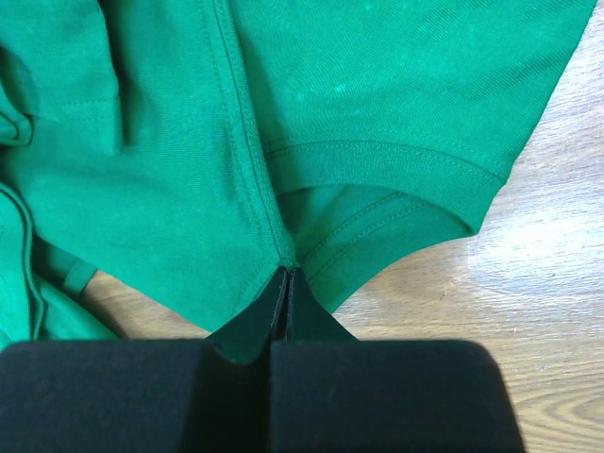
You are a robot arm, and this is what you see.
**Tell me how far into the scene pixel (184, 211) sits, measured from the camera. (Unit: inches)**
6.4 in

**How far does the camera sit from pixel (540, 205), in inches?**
5.6 in

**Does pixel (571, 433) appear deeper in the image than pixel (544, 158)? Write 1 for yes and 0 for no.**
1

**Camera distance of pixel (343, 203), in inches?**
6.2 in

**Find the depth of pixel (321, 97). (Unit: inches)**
5.6 in

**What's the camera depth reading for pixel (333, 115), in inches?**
5.7 in

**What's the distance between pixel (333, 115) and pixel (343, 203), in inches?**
1.4 in

